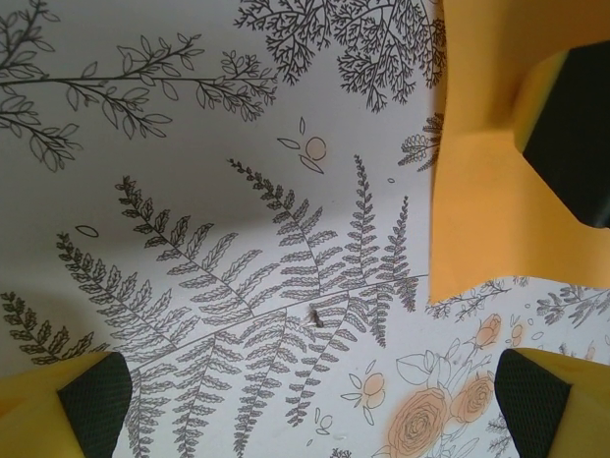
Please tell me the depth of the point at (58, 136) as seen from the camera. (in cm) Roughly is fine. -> Approx. 9 centimeters
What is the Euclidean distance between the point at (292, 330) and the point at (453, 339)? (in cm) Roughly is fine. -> Approx. 9 centimeters
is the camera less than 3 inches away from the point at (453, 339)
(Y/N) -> N
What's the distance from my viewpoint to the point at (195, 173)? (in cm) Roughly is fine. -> Approx. 10 centimeters
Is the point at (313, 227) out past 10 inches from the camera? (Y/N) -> N
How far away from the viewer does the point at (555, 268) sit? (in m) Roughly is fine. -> Approx. 0.19 meters
